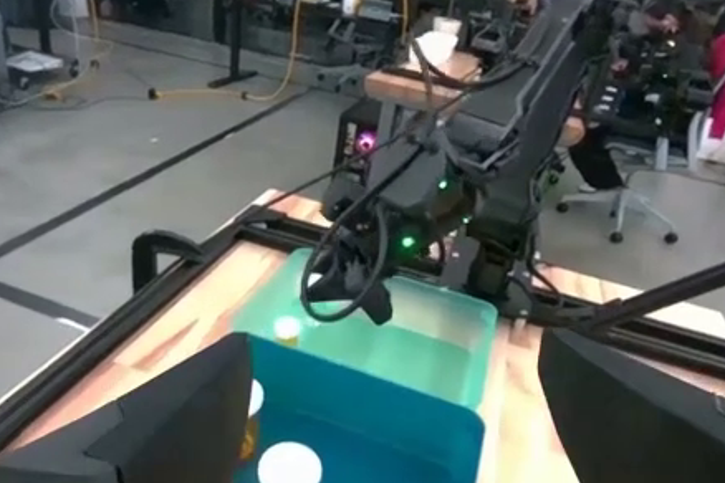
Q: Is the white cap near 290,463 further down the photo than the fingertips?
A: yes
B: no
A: A
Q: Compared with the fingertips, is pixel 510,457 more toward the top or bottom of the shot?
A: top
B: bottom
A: B
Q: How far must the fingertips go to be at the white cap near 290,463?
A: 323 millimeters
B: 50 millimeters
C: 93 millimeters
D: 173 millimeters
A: A
